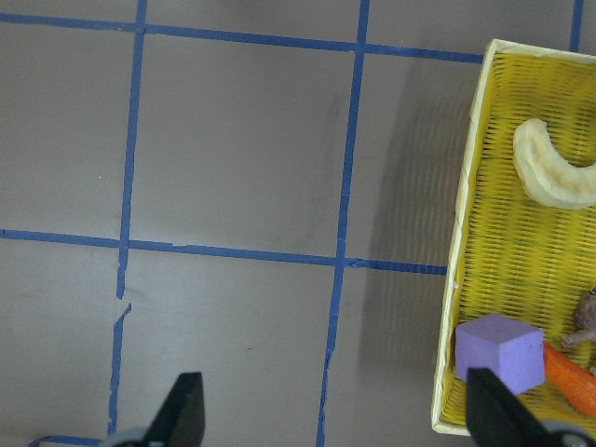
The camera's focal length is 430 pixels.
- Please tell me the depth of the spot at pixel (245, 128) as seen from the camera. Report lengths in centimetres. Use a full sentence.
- In this image, the depth of the spot at pixel (245, 128) is roughly 47.9 centimeters.
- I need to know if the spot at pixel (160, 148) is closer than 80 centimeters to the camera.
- Yep.
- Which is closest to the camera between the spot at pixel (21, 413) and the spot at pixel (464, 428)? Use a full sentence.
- For the spot at pixel (21, 413) versus the spot at pixel (464, 428), closer to the camera is the spot at pixel (464, 428).
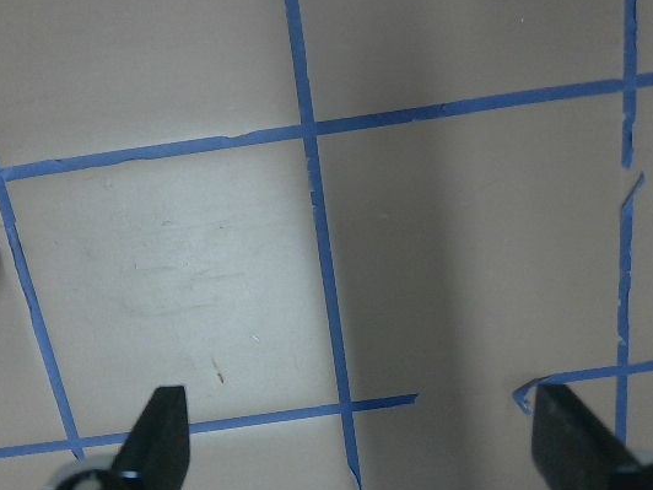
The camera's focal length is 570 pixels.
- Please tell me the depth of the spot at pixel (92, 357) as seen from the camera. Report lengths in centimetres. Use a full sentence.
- In this image, the depth of the spot at pixel (92, 357) is roughly 46.8 centimeters.
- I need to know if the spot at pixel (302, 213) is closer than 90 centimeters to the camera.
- Yep.
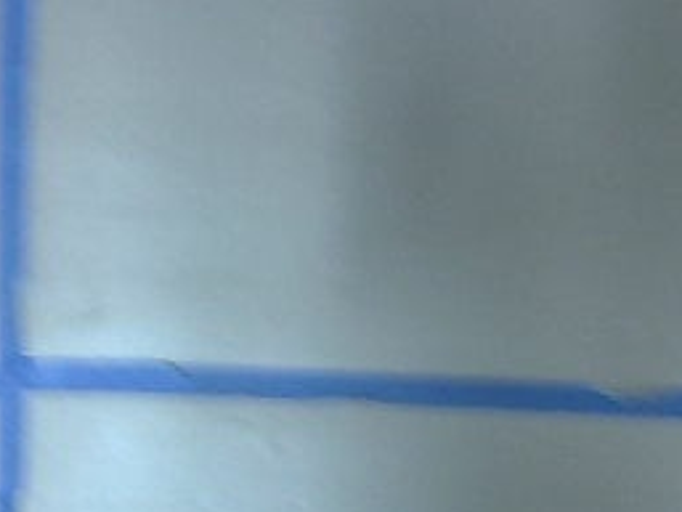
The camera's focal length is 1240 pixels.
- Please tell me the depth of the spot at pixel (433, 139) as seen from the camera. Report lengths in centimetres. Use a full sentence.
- In this image, the depth of the spot at pixel (433, 139) is roughly 35.4 centimeters.
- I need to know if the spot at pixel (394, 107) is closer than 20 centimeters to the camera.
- Nope.
